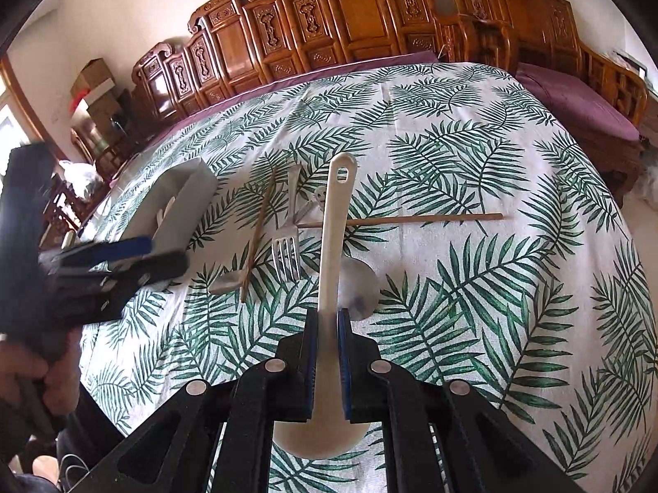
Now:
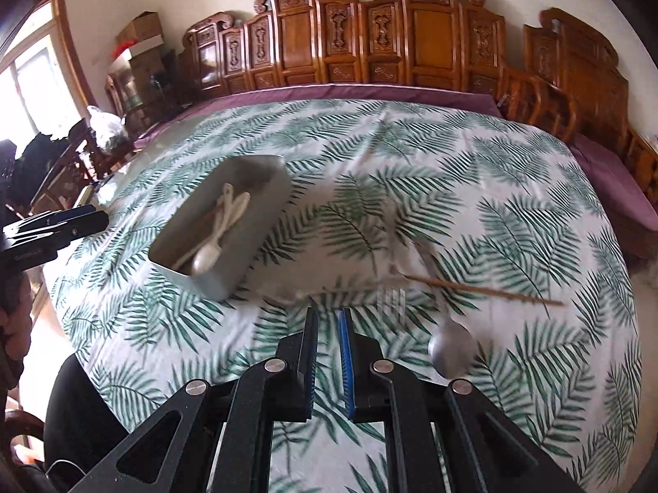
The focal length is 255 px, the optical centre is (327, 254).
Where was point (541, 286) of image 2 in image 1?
[470, 202]
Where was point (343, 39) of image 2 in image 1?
[275, 37]
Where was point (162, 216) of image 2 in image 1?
hidden
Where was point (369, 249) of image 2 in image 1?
[273, 212]
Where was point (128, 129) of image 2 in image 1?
[102, 173]
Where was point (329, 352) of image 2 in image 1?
[237, 311]
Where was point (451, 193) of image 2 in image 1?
[359, 141]
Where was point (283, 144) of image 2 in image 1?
[217, 147]
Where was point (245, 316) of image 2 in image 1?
[179, 297]
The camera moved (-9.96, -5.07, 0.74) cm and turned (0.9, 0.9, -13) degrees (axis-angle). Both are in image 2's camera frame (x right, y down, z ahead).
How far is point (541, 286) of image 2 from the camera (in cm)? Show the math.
In image 1: (470, 202)
Lens distortion: too large to triangulate
Depth ≈ 20.9 cm
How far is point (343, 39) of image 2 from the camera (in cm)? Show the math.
In image 1: (275, 37)
Lens distortion: too large to triangulate
Depth ≈ 91.8 cm
